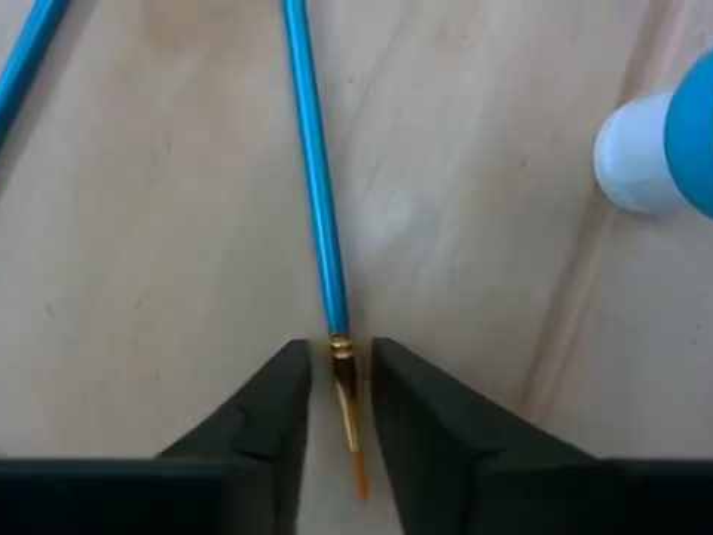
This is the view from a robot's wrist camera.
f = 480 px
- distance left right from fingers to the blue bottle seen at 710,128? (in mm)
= right: 50
